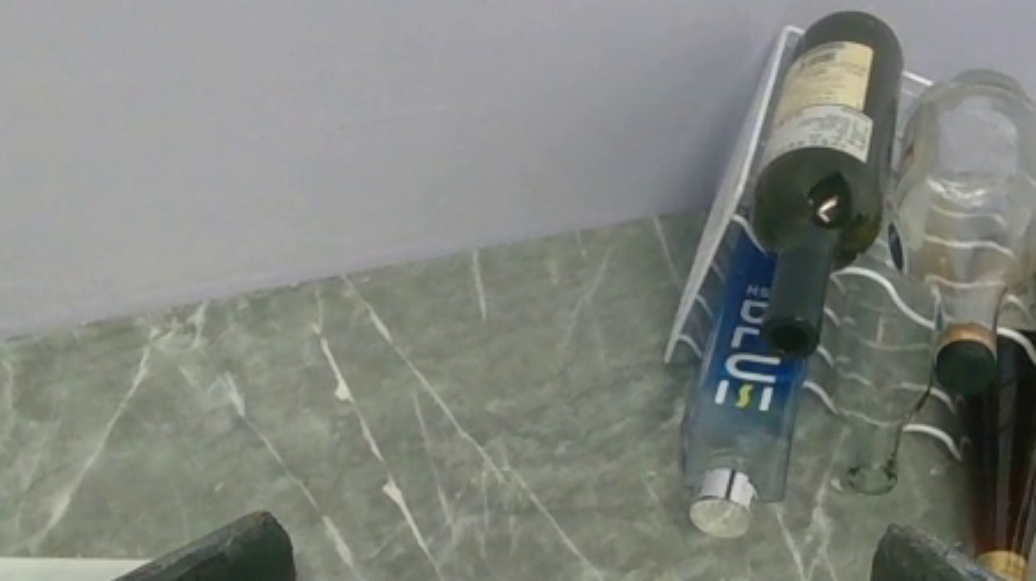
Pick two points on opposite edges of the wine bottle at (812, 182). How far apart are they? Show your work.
Physical size ≈ 7.0 cm
Edge pixels: (757, 175), (885, 193)
Apparent size = √((885 − 757)² + (193 − 175)²) = 129 px
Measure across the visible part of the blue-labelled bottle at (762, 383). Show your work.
Physical size ≈ 5.6 cm
Edge pixels: (700, 374), (798, 389)
Apparent size = √((798 − 700)² + (389 − 374)²) = 99 px
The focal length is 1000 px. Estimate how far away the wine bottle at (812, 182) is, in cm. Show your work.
Distance from the camera = focal length × physical size ÷ apparent size = 1000 × 7.0 ÷ 129 = 54.3 cm
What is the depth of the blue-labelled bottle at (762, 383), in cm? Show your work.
Distance from the camera = focal length × physical size ÷ apparent size = 1000 × 5.6 ÷ 99 = 56.6 cm
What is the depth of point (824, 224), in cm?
53.0
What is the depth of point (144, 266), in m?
0.55
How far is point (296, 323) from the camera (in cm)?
59.6
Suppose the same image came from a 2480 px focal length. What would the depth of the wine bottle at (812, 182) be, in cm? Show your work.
Distance from the camera = focal length × physical size ÷ apparent size = 2480 × 7.0 ÷ 129 = 134.6 cm
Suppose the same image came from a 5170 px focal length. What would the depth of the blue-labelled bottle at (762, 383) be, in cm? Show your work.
Distance from the camera = focal length × physical size ÷ apparent size = 5170 × 5.6 ÷ 99 = 292.4 cm
